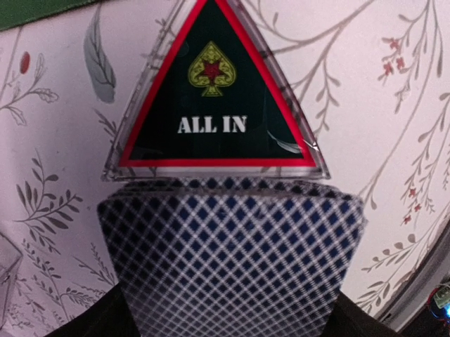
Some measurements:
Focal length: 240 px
fingertips → the flowered cloth seen at x=394, y=140: 0.09 m
